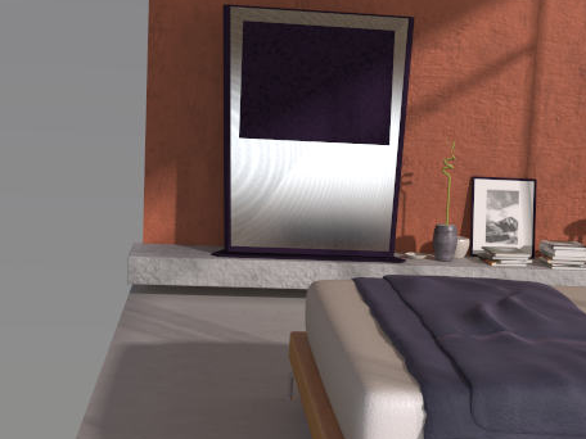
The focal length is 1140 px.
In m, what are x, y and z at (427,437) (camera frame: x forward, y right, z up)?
(3.15, 0.38, -0.61)

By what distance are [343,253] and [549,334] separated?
3.60 metres

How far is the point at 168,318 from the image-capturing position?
21.9 feet

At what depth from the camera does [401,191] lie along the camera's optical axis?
783 centimetres

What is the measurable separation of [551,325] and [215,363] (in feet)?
7.14

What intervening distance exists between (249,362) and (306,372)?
141 centimetres

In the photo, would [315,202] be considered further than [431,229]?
No

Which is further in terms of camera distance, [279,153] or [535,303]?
[279,153]

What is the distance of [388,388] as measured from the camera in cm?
321

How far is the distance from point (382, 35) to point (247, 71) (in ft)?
2.92

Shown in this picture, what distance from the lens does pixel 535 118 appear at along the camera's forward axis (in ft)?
25.7

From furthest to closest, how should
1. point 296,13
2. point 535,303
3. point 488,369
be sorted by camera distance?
point 296,13
point 535,303
point 488,369

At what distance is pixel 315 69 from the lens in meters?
7.27

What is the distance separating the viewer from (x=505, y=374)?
3.27 metres

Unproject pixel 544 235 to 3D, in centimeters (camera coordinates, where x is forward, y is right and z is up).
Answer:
(794, 177, -11)

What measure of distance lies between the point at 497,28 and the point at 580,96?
2.47ft

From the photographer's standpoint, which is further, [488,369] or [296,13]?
[296,13]

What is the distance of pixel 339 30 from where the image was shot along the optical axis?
7.27 metres

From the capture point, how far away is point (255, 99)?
726 cm

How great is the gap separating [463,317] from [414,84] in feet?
13.0

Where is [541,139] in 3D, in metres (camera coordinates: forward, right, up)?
(7.85, 1.73, 0.56)

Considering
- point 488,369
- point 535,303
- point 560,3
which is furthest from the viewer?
point 560,3

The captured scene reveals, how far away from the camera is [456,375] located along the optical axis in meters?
3.31
